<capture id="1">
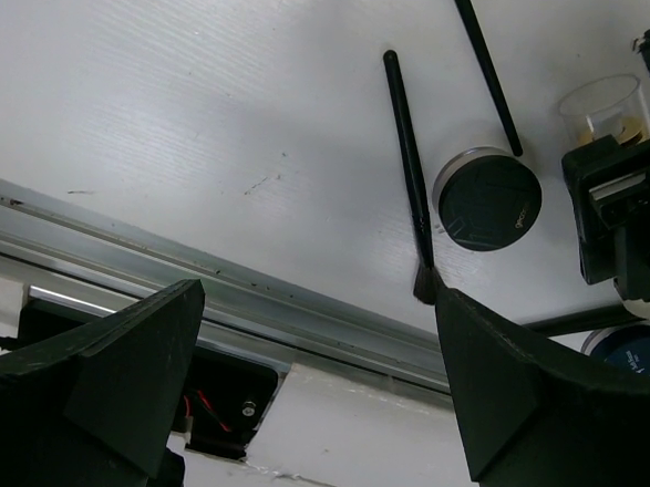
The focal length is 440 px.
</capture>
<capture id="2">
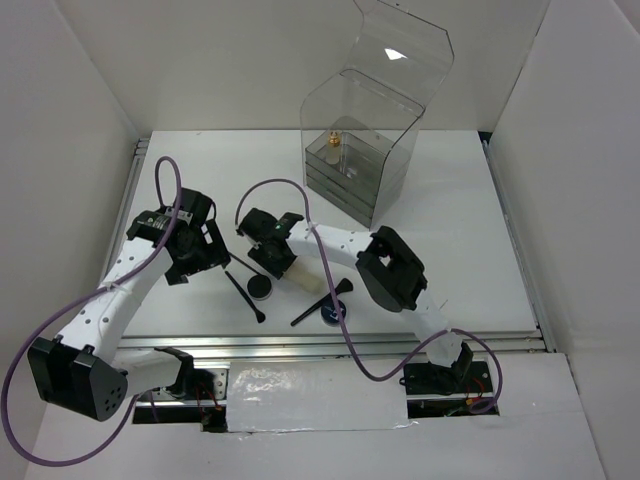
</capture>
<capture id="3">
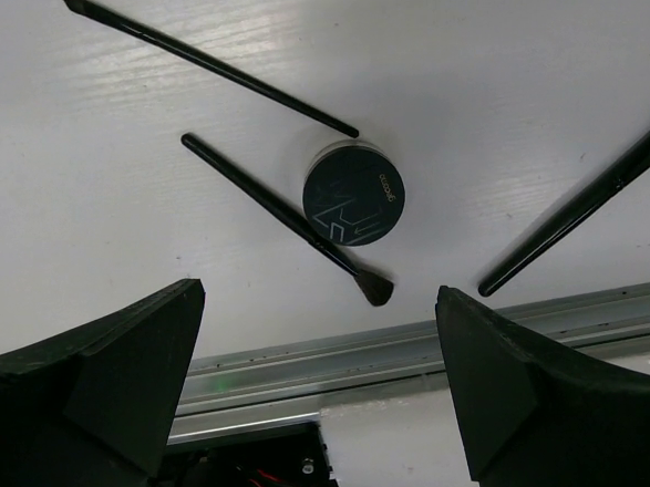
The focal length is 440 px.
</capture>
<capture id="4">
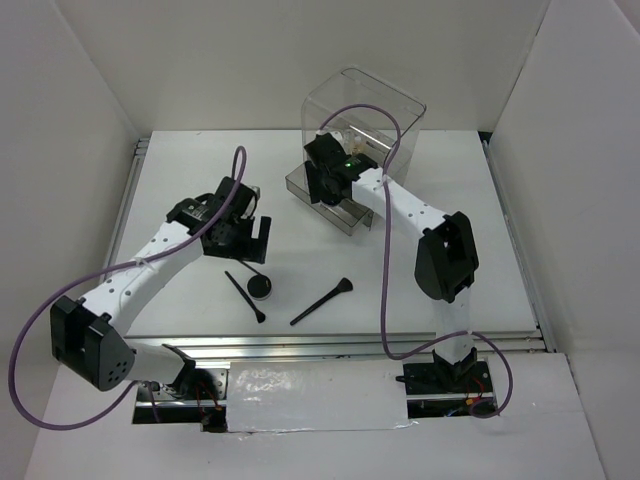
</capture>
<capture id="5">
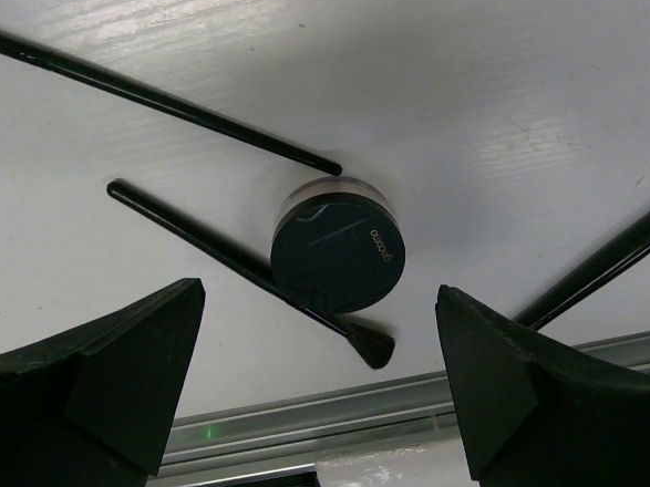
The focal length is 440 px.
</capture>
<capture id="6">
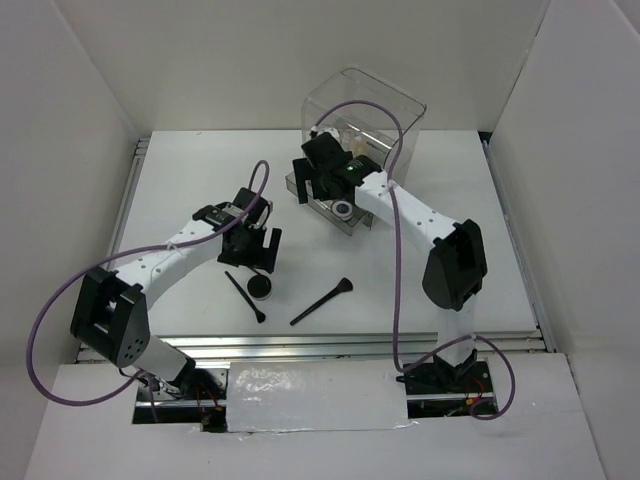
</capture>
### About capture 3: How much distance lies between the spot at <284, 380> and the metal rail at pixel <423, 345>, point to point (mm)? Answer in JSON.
{"answer_mm": 123}

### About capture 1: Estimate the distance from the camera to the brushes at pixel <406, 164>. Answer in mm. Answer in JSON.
{"answer_mm": 273}

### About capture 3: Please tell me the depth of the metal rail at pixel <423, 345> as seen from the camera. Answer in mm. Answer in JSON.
{"answer_mm": 361}

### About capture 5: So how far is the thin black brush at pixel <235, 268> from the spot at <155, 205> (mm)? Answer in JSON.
{"answer_mm": 49}

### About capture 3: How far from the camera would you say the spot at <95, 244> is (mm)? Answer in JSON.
{"answer_mm": 300}

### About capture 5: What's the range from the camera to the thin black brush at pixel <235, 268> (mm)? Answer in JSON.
{"answer_mm": 223}

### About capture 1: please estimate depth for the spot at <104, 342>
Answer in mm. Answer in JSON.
{"answer_mm": 90}

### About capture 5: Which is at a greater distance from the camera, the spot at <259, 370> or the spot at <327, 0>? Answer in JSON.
{"answer": "spot at <259, 370>"}

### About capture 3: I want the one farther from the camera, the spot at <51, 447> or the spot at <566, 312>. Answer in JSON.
{"answer": "spot at <566, 312>"}

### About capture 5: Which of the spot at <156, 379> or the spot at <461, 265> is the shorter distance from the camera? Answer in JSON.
{"answer": "spot at <156, 379>"}

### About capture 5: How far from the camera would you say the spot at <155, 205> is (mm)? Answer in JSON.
{"answer_mm": 208}

